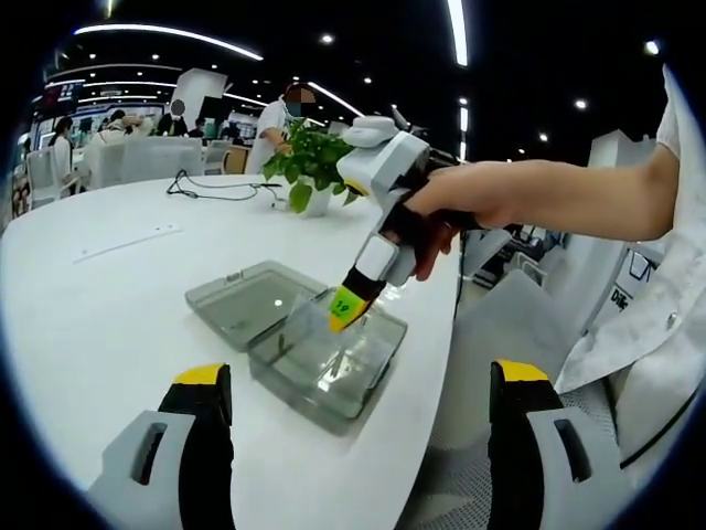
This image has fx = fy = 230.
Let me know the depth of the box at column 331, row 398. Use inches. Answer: 8.1
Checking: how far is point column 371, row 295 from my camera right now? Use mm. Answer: 182
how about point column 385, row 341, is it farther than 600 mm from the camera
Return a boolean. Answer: False
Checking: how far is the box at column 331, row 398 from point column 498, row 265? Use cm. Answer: 306.1
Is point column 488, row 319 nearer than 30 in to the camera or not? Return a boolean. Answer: True
